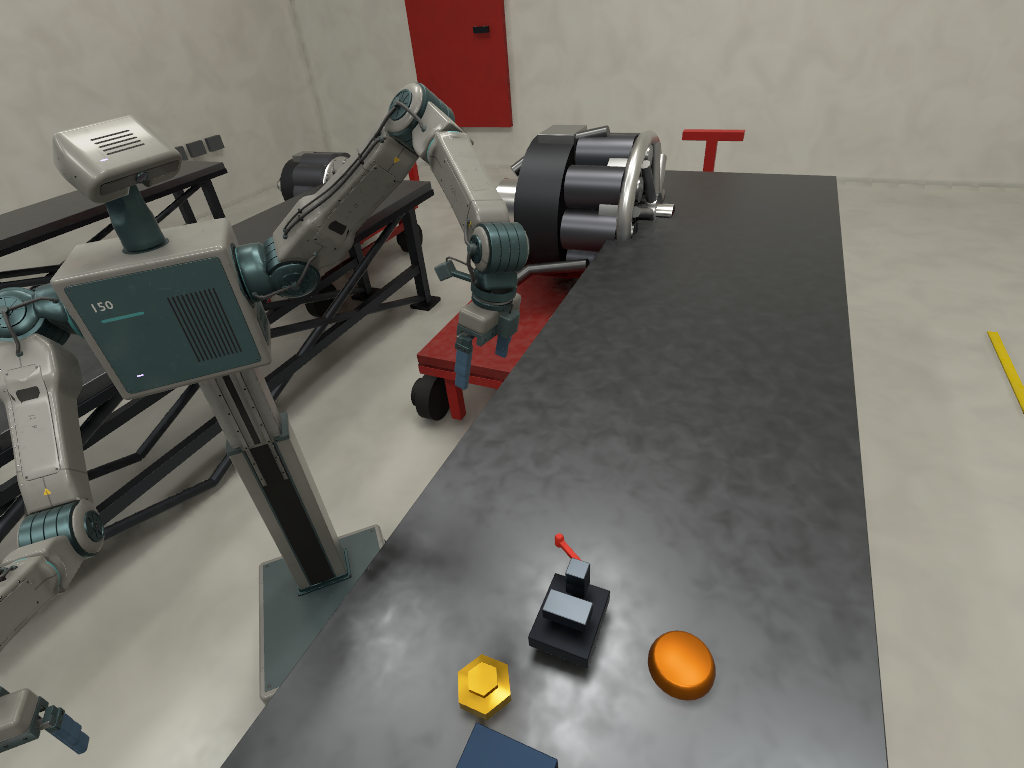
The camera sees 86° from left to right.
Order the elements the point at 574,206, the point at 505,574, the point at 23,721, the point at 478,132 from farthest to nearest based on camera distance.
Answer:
the point at 478,132
the point at 574,206
the point at 505,574
the point at 23,721

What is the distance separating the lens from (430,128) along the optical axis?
35.39 inches

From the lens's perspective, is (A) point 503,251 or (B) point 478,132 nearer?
(A) point 503,251

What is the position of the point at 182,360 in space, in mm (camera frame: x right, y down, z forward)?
(-662, -47, 1096)

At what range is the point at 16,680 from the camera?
1961 mm

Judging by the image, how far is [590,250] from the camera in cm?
258.4

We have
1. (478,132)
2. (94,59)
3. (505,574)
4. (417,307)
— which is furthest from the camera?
(478,132)

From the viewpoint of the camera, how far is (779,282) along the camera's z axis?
79.84 inches

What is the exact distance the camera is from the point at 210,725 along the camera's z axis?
178.4cm

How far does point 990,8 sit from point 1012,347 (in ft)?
10.930

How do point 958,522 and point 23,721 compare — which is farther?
point 958,522

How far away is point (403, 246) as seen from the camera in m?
4.779

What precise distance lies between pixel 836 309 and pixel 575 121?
17.068 ft

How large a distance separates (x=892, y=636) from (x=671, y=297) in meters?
1.371

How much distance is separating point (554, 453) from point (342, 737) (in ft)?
2.449

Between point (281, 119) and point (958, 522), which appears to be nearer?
point (958, 522)

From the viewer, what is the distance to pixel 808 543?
1118 mm

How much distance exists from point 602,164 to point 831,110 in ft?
13.481

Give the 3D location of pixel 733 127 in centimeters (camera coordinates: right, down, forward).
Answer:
(229.1, -265.3, 564.3)

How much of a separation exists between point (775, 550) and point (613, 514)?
1.087 ft

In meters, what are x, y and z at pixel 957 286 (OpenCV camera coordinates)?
(2.993, -0.655, 3.665)

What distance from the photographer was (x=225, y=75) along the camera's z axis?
620.6cm

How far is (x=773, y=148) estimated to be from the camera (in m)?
5.606
